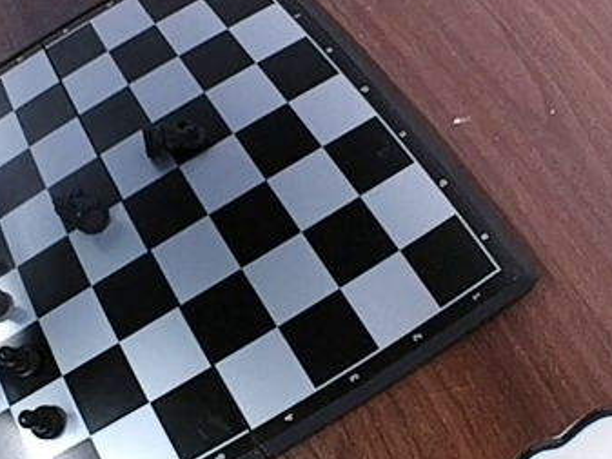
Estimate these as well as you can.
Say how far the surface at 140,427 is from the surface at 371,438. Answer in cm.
Just about 10.0 centimetres.
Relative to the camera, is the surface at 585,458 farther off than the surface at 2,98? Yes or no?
no
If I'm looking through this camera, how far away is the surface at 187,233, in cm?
About 28.2 centimetres from the camera.
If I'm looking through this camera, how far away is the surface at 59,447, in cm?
It's 24.7 centimetres away.
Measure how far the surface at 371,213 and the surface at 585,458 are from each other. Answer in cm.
My estimate is 14.0 centimetres.
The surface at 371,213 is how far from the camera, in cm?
Looks like 27.8 centimetres.
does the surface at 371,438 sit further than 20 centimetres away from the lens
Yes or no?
yes
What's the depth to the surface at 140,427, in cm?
The surface at 140,427 sits about 24.9 centimetres away.
